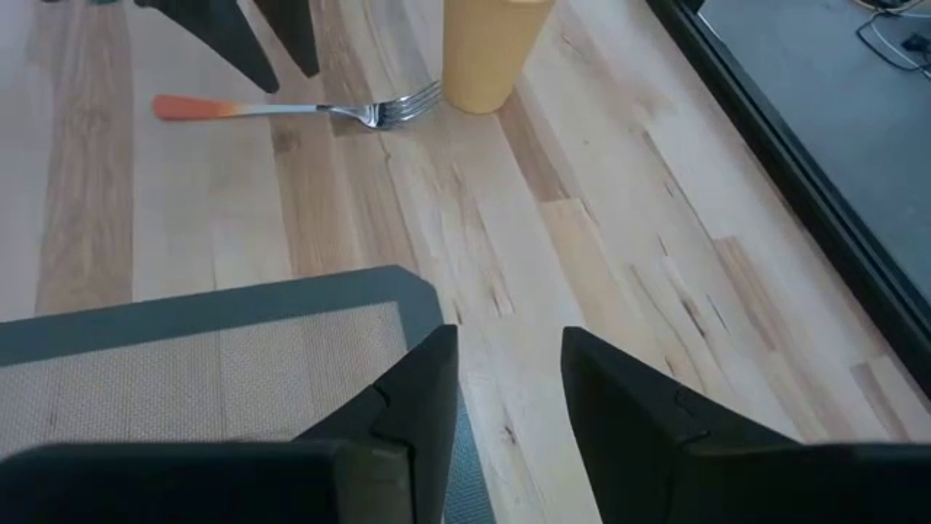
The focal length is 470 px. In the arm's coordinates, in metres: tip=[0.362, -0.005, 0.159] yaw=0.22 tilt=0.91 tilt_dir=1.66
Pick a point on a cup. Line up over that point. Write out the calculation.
Cup: pixel (492, 28)
Going straight down, the gripper lands at: (433, 457)
Gap right in the picture ≈ 0.019 m
Gap up in the picture ≈ 0.250 m
Picture right, in the arm's axes = (cos(yaw), sin(yaw)) = (cos(0.22), sin(0.22)) = (0.976, 0.218)
Picture up, in the arm's axes = (-sin(yaw), cos(yaw)) = (-0.218, 0.976)
Move = gap right × picture right + gap up × picture up = 0.019 × (0.976, 0.218) + 0.250 × (-0.218, 0.976) = (-0.036, 0.248) m
Target = tip + move = (0.362, -0.005) + (-0.036, 0.248) = (0.326, 0.243) m
Length of the move = √((-0.036)² + 0.248²) = 0.251 m
Lined up before moving (within 0.02 m)? 0.251 ≥ 0.02, so no
